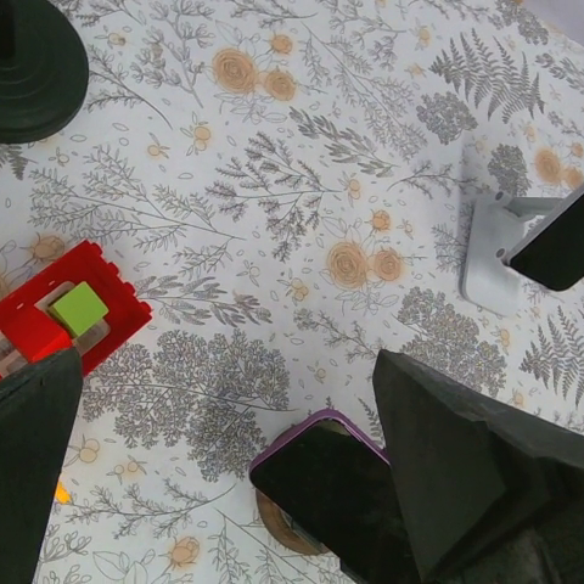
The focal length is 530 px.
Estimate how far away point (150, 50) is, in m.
0.397
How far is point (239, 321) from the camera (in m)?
0.389
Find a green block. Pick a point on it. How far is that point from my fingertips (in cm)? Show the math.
Where the fingertips would meet: at (227, 363), depth ≈ 14.9 cm
Green block: at (79, 309), depth ≈ 31.8 cm
Forward = object depth - fingertip depth = 31.8 - 14.9 = 16.9 cm
Right of the fingertips ≈ -9.2 cm
Down from the fingertips ≈ -1.1 cm
Straight-line distance = √(forward² + right² + down²) = √(16.9² + (-9.2)² + (-1.1)²) = 19.3 cm
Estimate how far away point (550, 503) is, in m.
0.067
